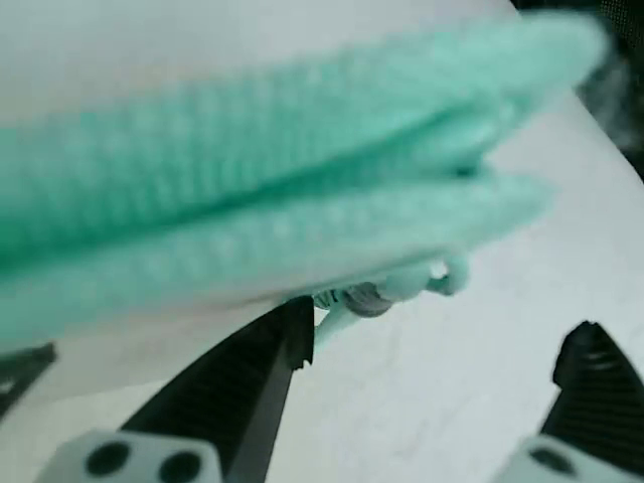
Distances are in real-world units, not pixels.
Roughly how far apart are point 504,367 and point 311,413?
0.120 metres

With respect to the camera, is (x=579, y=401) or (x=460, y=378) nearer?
(x=579, y=401)

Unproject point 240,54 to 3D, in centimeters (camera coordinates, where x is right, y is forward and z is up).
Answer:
(-4.6, 27.3, 10.8)

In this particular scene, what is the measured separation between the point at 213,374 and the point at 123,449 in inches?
1.02

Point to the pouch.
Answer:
[251,181]

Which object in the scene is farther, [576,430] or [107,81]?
[107,81]

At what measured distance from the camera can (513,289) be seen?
0.939 feet

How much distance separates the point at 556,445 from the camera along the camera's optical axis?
74 mm

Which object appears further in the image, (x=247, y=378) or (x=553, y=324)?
(x=553, y=324)

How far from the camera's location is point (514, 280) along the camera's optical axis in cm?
28.8

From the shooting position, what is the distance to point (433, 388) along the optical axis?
0.254 meters

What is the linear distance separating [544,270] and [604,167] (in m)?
0.103

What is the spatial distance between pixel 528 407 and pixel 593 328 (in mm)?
184

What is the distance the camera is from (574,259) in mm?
306

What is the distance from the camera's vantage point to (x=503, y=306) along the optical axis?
28.1 centimetres

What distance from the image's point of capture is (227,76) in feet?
0.874

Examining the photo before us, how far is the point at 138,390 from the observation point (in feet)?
0.684

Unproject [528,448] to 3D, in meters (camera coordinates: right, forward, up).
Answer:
(0.035, 0.076, -0.035)
